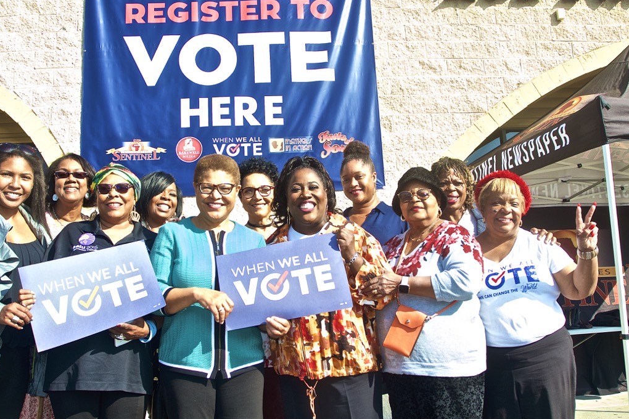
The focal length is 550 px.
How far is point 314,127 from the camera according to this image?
20.2 feet

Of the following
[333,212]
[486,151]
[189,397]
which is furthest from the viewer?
[486,151]

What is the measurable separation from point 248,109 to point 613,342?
4897 mm

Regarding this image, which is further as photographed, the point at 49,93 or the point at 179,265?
the point at 49,93

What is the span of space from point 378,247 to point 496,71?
15.5 feet

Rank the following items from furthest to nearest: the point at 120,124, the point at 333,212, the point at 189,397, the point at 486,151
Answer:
the point at 486,151, the point at 120,124, the point at 333,212, the point at 189,397

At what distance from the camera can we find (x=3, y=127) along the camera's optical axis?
7069mm

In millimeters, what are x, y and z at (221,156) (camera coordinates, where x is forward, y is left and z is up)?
(2578, 437, 251)

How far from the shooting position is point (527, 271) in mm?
2692

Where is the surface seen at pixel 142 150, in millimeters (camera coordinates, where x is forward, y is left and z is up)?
(6036, 1906, 650)

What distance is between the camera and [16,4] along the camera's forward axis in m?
6.35

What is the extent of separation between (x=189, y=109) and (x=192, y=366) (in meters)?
4.28

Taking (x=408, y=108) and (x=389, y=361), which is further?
(x=408, y=108)

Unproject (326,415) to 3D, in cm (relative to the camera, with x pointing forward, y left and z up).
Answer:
(227, -5, -86)

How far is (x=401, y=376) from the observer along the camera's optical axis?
8.04ft

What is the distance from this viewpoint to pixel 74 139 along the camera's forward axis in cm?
610

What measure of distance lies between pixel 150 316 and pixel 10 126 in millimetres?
5770

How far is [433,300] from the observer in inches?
97.1

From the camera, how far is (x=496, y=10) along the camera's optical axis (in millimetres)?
6616

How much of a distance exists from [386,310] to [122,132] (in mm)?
4483

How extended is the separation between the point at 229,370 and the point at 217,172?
34.9 inches

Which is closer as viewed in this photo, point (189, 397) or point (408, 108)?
point (189, 397)

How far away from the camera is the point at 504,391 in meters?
2.59
